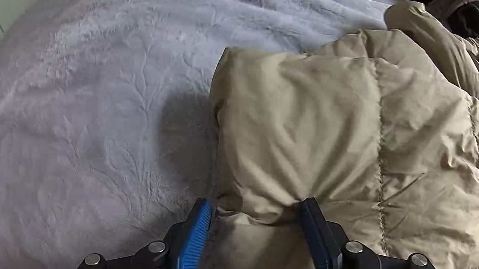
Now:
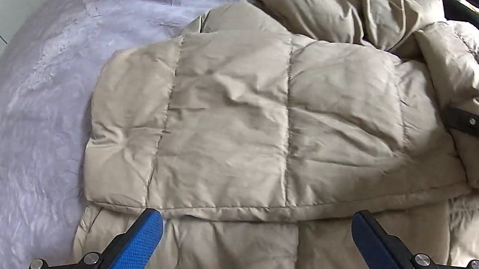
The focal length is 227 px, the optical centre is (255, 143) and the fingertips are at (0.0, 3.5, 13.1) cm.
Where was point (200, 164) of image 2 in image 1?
[446, 240]
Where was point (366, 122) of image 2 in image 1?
out of view
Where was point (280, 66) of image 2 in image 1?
[468, 124]
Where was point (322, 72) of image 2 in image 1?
out of view
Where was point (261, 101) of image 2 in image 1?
[467, 163]
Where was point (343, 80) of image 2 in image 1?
out of view
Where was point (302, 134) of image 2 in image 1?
out of view
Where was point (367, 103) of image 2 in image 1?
out of view
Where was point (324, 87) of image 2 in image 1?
out of view
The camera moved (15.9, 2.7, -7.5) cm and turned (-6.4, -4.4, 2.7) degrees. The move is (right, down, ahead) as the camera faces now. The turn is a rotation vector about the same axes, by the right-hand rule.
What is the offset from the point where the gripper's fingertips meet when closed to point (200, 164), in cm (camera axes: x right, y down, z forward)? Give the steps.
In image 1: (446, 240)
Lens distortion: too large to triangulate
Depth by eye ≈ 16.8 cm
Right of the camera = (x - centre x) · depth / focal length = (200 - 255) · 16.8 / 227 = -4.1 cm
Down from the camera = (y - centre y) · depth / focal length = (164 - 143) · 16.8 / 227 = 1.6 cm
From the fingertips = (right, down, depth) - fingertips = (-4.1, 1.6, 16.8) - (0.0, 3.5, 13.1) = (-4.1, -1.9, 3.7) cm
Between the fingers? no
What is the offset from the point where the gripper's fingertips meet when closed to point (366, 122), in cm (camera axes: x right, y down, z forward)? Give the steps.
In image 1: out of view, so can't triangulate
Depth by eye ≈ 15.2 cm
Right of the camera ≈ 8.2 cm
Down from the camera ≈ -1.5 cm
From the fingertips = (right, down, depth) - fingertips = (8.2, -1.5, 15.2) - (0.0, 3.5, 13.1) = (8.2, -5.0, 2.1) cm
Between the fingers? no
